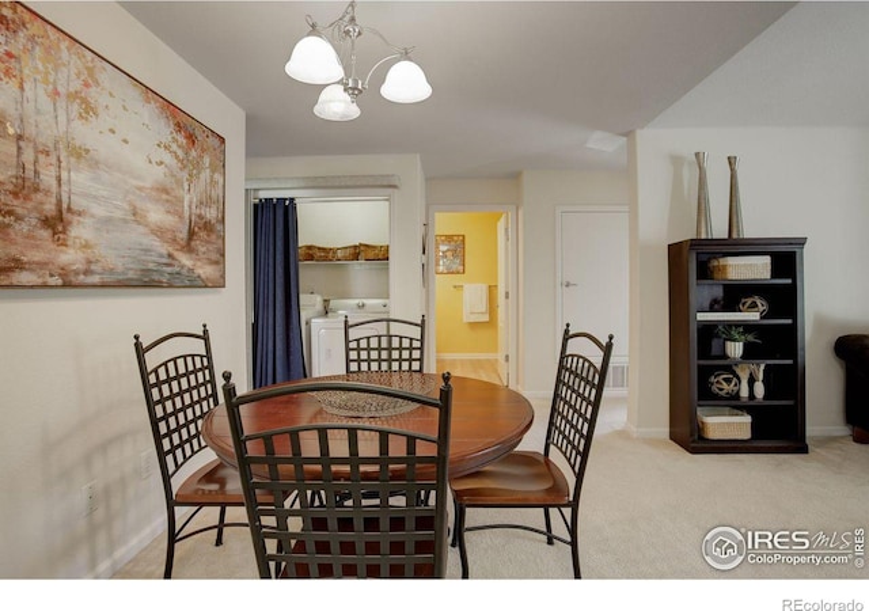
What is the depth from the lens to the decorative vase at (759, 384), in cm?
296.9
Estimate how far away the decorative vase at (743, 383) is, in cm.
299.2
